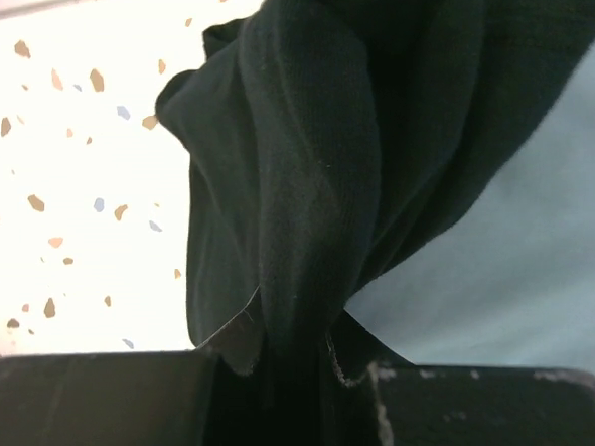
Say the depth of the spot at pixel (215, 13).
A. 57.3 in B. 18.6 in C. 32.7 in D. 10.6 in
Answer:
D.
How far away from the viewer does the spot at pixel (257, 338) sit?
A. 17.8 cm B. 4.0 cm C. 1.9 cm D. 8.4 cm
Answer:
D.
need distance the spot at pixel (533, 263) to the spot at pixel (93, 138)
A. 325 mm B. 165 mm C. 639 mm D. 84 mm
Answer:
A.
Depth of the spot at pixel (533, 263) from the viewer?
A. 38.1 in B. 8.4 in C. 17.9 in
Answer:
B.
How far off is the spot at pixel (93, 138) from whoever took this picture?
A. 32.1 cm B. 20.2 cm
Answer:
A.
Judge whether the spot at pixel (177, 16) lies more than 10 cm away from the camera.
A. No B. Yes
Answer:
B.
